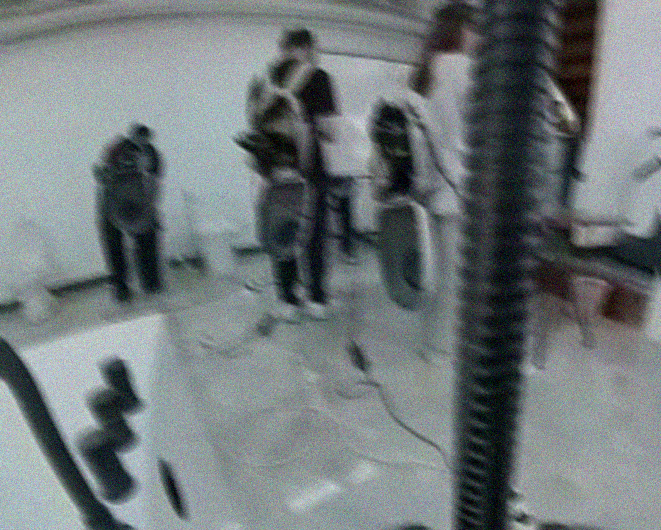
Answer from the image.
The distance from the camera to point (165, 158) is 396cm.
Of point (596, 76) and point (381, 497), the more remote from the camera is point (596, 76).
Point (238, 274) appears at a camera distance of 362cm.
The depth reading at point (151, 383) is 71cm.
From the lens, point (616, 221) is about 141cm away.
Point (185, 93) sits 389cm from the camera.
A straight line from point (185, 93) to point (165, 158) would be 67cm long.
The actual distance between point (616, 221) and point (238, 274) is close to 311cm.
